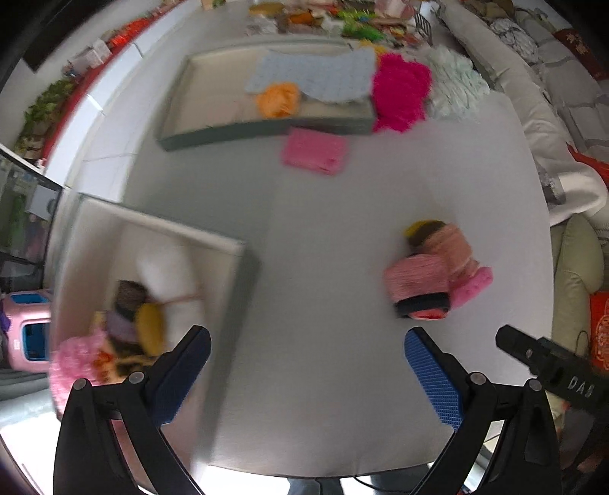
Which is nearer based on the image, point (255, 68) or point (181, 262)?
point (181, 262)

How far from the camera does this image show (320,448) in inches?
8.64

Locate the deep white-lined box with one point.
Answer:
[161,229]

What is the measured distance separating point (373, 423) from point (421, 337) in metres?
0.21

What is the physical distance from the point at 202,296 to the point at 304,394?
0.16m

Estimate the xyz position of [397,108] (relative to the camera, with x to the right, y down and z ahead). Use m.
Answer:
(0.115, -0.195, 0.237)

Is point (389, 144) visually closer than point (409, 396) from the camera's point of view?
No

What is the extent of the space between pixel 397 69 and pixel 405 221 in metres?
0.21

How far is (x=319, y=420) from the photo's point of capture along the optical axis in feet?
0.74

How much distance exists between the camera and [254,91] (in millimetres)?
266

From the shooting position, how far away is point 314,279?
0.25m

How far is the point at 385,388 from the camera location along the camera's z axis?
0.770 ft

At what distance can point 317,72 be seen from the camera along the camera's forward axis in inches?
11.00

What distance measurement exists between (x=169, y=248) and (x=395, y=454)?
374 millimetres

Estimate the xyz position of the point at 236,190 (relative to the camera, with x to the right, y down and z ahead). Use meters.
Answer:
(-0.083, -0.084, 0.261)

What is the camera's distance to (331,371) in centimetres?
23.6

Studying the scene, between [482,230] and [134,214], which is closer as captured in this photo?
[134,214]

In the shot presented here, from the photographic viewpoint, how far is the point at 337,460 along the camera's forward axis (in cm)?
21.7
